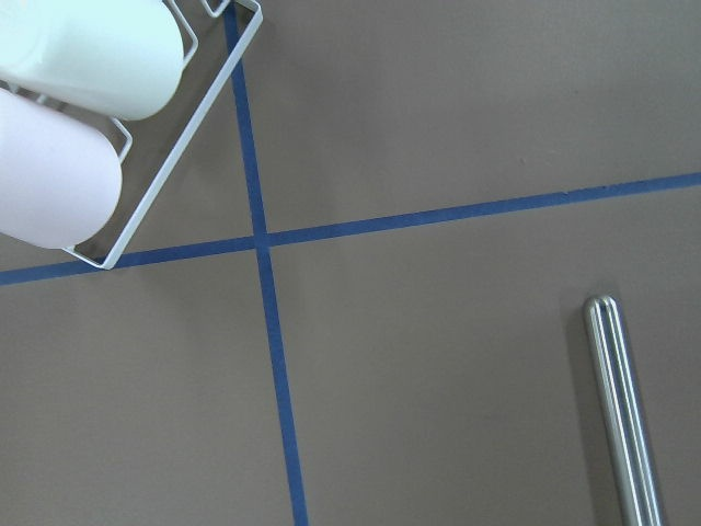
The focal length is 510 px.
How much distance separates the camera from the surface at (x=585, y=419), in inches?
Maybe 14.7 inches.
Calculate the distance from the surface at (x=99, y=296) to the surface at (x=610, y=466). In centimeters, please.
39.1 centimeters or so.
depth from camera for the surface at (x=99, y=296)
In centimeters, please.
Depth: 36.8 centimeters.
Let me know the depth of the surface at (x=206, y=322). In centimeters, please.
About 36.9 centimeters.
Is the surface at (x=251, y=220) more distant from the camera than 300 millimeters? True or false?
True
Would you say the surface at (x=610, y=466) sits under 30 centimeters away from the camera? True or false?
False
